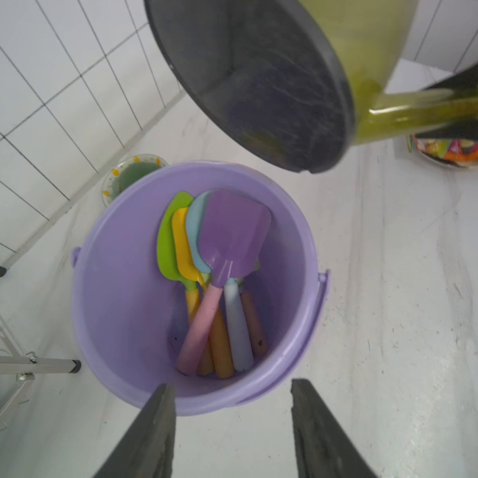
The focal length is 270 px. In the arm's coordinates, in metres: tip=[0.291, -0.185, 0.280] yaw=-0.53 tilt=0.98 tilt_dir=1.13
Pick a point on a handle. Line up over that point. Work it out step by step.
Handle: at (190, 354)
Spot straight below the gripper: (242, 394)
Error right in the picture ≈ -0.064 m
Error up in the picture ≈ 0.038 m
Picture right, in the arm's axes = (cos(yaw), sin(yaw)) = (cos(-0.53), sin(-0.53)) = (0.863, -0.506)
Picture up, in the arm's axes = (-sin(yaw), cos(yaw)) = (0.506, 0.863)
Move = error right × picture right + error up × picture up = -0.064 × (0.863, -0.506) + 0.038 × (0.506, 0.863) = (-0.036, 0.065) m
Goal = tip + move = (0.291, -0.185) + (-0.036, 0.065) = (0.255, -0.120) m
Distance to move = √((-0.036)² + 0.065²) = 0.074 m
Lined up before the move (within 0.02 m)? 0.074 ≥ 0.02, so no
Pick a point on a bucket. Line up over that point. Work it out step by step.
Bucket: at (129, 306)
Spot straight below the gripper: (242, 394)
Error right in the picture ≈ -0.119 m
Error up in the picture ≈ 0.076 m
Picture right, in the arm's axes = (cos(yaw), sin(yaw)) = (cos(-0.53), sin(-0.53)) = (0.863, -0.506)
Picture up, in the arm's axes = (-sin(yaw), cos(yaw)) = (0.506, 0.863)
Move = error right × picture right + error up × picture up = -0.119 × (0.863, -0.506) + 0.076 × (0.506, 0.863) = (-0.064, 0.126) m
Goal = tip + move = (0.291, -0.185) + (-0.064, 0.126) = (0.227, -0.059) m
Distance to move = √((-0.064)² + 0.126²) = 0.141 m
Lined up before the move (within 0.02 m)? 0.141 ≥ 0.02, so no
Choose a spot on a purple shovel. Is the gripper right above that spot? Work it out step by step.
Purple shovel: at (238, 220)
Spot straight below the gripper: (242, 394)
Error right in the picture ≈ 0.000 m
Error up in the picture ≈ 0.143 m
Picture right, in the arm's axes = (cos(yaw), sin(yaw)) = (cos(-0.53), sin(-0.53)) = (0.863, -0.506)
Picture up, in the arm's axes = (-sin(yaw), cos(yaw)) = (0.506, 0.863)
Move = error right × picture right + error up × picture up = 0.000 × (0.863, -0.506) + 0.143 × (0.506, 0.863) = (0.072, 0.123) m
Goal = tip + move = (0.291, -0.185) + (0.072, 0.123) = (0.363, -0.062) m
Distance to move = √(0.072² + 0.123²) = 0.143 m
Lined up (within 0.02 m)? 0.143 ≥ 0.02, so no
